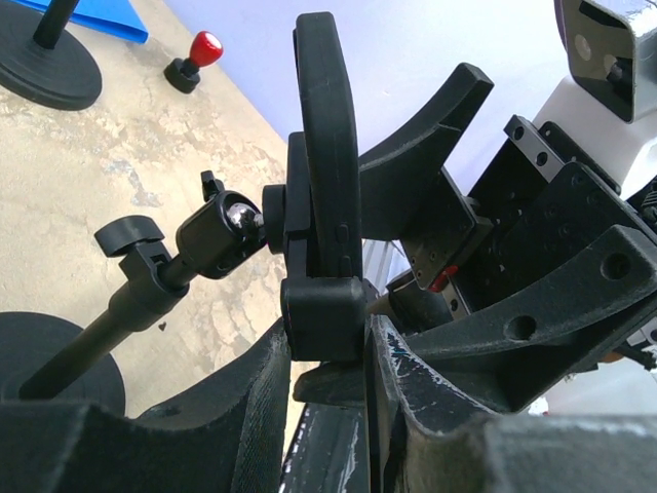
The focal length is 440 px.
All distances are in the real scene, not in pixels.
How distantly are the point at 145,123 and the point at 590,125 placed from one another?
0.454 metres

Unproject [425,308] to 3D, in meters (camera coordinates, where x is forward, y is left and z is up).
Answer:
(0.230, -0.052, -0.033)

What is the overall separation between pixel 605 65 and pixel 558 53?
59.2cm

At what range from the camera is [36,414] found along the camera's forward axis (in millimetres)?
34

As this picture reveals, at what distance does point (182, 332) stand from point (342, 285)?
28.6 centimetres

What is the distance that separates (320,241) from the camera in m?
0.126

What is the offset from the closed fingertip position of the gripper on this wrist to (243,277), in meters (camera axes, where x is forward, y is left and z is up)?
(0.328, 0.092, -0.007)

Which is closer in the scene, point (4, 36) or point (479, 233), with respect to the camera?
point (479, 233)

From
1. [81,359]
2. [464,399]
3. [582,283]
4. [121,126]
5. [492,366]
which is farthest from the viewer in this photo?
[121,126]

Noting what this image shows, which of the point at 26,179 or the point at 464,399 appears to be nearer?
the point at 464,399

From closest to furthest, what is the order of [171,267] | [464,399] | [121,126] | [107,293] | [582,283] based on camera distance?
[464,399] < [582,283] < [171,267] < [107,293] < [121,126]

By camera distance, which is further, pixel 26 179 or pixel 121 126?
pixel 121 126

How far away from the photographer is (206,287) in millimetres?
426

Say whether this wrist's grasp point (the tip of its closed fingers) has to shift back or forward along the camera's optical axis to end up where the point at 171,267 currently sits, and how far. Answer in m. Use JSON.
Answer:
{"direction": "forward", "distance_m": 0.047}

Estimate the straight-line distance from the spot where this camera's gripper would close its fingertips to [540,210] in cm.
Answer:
9.0

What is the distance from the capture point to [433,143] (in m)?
0.207

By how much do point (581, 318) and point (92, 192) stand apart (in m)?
0.387

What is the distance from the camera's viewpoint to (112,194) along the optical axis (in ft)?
1.322

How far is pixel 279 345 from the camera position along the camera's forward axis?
0.119 metres

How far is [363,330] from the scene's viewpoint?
136 mm

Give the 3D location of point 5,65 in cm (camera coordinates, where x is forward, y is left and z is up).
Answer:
(37.5, 26.0, 14.7)

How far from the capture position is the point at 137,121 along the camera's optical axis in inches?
19.09

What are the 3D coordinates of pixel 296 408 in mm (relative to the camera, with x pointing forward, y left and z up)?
(427, 31, -156)

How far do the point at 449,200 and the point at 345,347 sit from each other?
4.24 inches

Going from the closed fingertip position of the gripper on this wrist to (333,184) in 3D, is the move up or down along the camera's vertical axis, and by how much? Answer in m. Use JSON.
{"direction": "up", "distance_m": 0.043}

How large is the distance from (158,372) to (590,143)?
0.320m

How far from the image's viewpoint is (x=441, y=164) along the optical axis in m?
0.218
